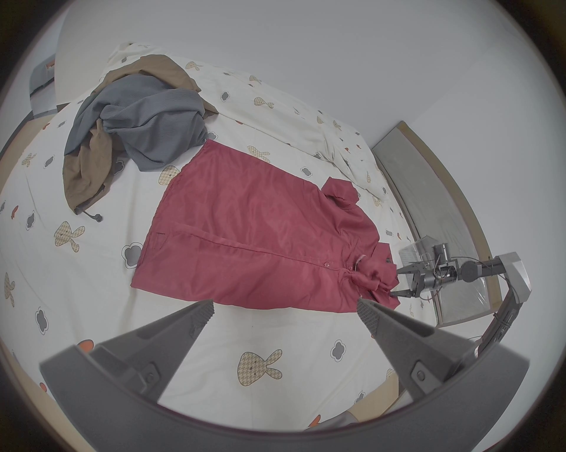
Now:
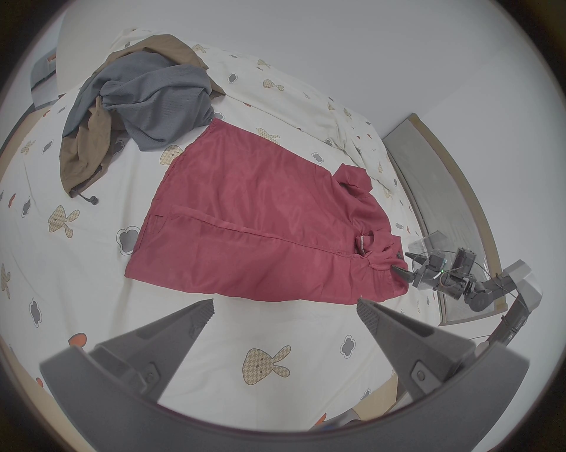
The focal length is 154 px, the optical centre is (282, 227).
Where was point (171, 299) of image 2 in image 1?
[172, 307]
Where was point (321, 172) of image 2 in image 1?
[308, 186]
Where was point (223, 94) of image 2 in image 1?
[216, 113]
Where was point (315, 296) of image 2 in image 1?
[302, 303]
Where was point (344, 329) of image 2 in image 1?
[333, 334]
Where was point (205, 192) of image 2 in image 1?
[201, 210]
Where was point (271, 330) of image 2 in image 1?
[263, 334]
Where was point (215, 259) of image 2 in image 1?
[211, 271]
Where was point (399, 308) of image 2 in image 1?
hidden
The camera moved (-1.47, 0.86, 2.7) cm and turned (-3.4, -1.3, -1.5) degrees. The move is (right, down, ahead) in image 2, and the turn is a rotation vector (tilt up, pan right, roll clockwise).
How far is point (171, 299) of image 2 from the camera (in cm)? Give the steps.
In image 1: (172, 307)
Lens distortion: too large to triangulate
Depth ≈ 16.4 cm
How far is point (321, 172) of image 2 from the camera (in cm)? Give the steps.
In image 1: (308, 186)
Lens distortion: small
Without the rotation = (308, 186) rotated by (3.4, 1.3, 1.5) degrees = (313, 177)
Parallax in x = 313 - 321 = -8 px, too small to triangulate
Depth ≈ 38.7 cm
